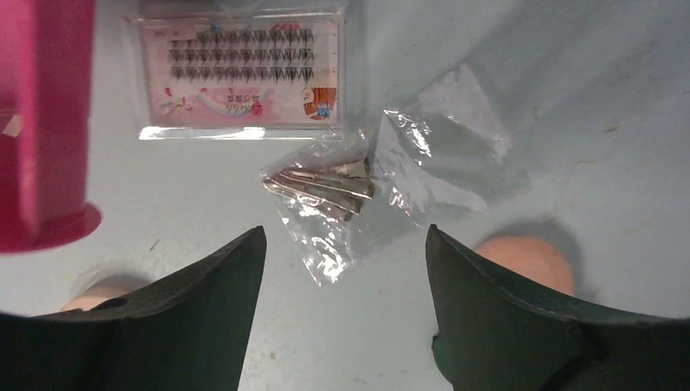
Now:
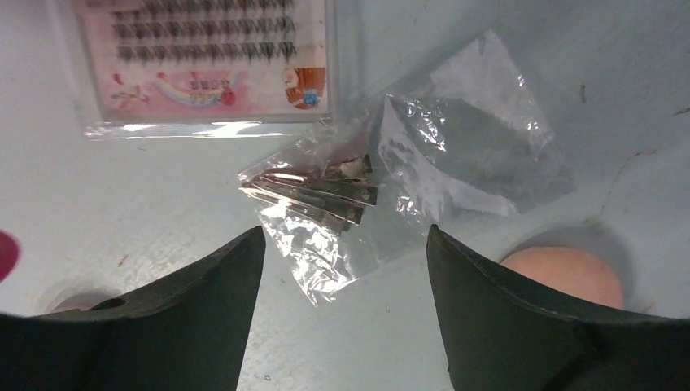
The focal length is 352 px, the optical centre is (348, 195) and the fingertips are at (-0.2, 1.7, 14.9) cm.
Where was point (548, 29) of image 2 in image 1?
[507, 65]
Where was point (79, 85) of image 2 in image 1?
[138, 96]
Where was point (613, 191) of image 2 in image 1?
[562, 192]
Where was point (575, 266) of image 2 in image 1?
[534, 252]
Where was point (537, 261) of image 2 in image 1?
[503, 247]
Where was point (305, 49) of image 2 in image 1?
[321, 73]
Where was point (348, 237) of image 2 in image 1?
[349, 225]
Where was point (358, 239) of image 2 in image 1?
[357, 228]
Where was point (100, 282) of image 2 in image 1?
[131, 265]
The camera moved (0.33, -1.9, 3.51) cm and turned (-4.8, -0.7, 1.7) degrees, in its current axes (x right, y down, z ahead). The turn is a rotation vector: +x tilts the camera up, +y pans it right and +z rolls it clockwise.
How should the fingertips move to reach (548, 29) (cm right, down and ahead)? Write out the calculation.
Same point in image 1: (507, 65)
Lens distortion: small
With the camera's turn undone = (507, 65) rotated by (4.8, 0.7, -1.7) degrees = (514, 24)
Disparity in x = 514 − 548 = -34 px
Pixels from centre = 514 − 348 = 166 px
Depth = (focal length × move right − pixels from centre × move ahead) / disparity = (352 × 0.33 − 166 × 3.51) / (-34) = (116.16 − 582.66) / (-34) = -466.5 / (-34) = 13.7 cm
Right of the camera = (x − centre x) × depth / focal length = (548 − 348) × 13.7 / 352 = 7.8 cm
Down from the camera = (y − centre y) × depth / focal length = (29 − 195) × 13.7 / 352 = -6.5 cm
Offset = (right, down, depth) − fingertips = (7.8, -6.5, 13.7) − (-0.2, 1.7, 14.9) = (8.0, -8.2, -1.2) cm
Is that point where the fingertips would close? no
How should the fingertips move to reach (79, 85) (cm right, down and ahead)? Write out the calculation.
Same point in image 1: (138, 96)
Lens distortion: small
With the camera's turn undone = (138, 96) rotated by (4.8, 0.7, -1.7) degrees = (135, 71)
Disparity in x = 135 − 79 = 56 px
Pixels from centre = 135 − 348 = -213 px
Depth = (focal length × move right − pixels from centre × move ahead) / disparity = (352 × 0.33 − (-213) × 3.51) / 56 = (116.16 − (-747.63)) / 56 = 863.79 / 56 = 15.4 cm
Right of the camera ≈ -11.9 cm
Down from the camera ≈ -4.9 cm
Offset = (right, down, depth) − fingertips = (-11.9, -4.9, 15.4) − (-0.2, 1.7, 14.9) = (-11.7, -6.6, 0.5) cm
Is that point where the fingertips would close? no
